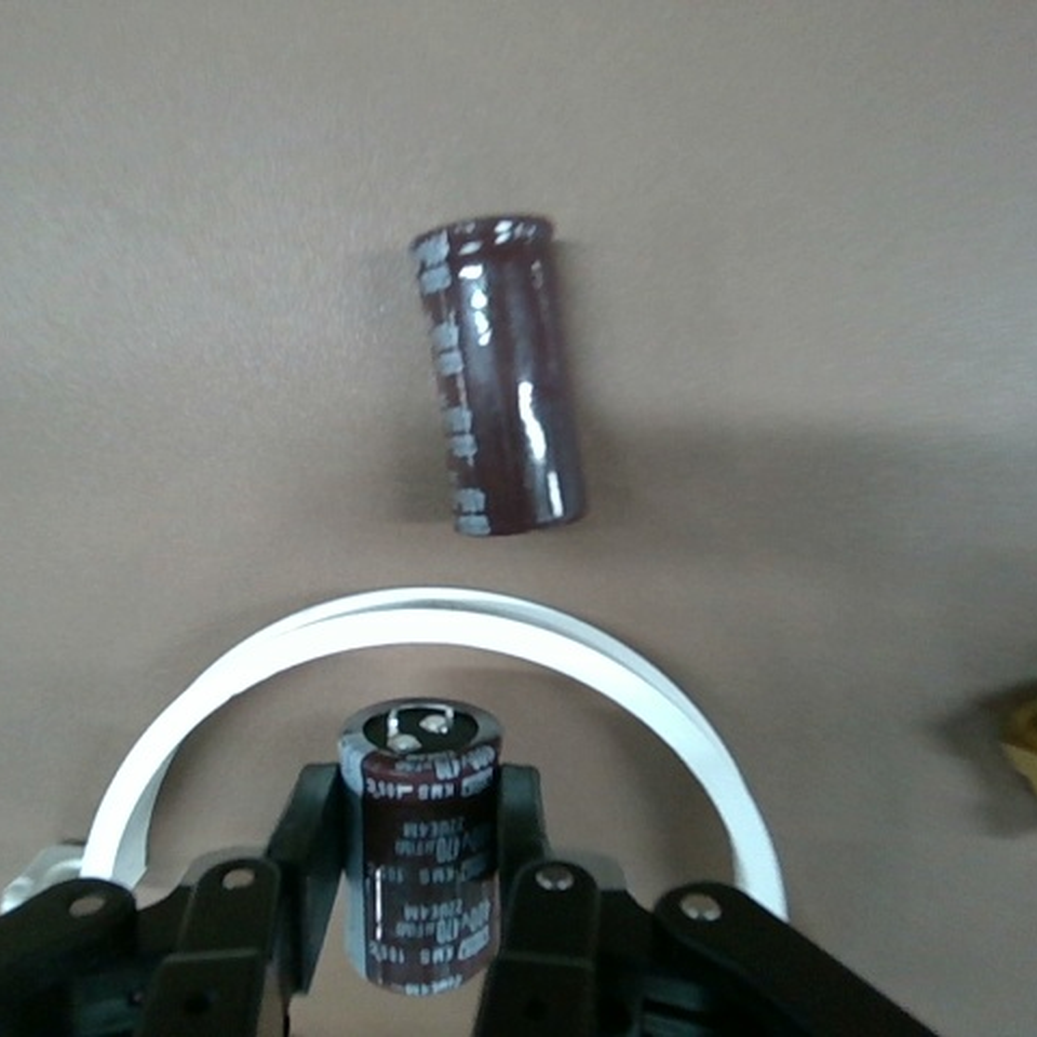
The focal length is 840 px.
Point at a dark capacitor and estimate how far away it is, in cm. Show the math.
Pixel: (420, 865)
Edges: (420, 698), (420, 994)
Apparent size = 994 - 698 = 296 px
True size ≈ 5.4 cm
Depth = focal length · true size / apparent size = 840 · 5.4 / 296 = 15.3 cm
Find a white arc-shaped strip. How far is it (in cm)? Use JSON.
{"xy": [420, 627], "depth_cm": 17.7}
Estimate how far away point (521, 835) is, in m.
0.134
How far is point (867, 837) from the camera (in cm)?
20.3
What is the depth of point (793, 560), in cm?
19.3
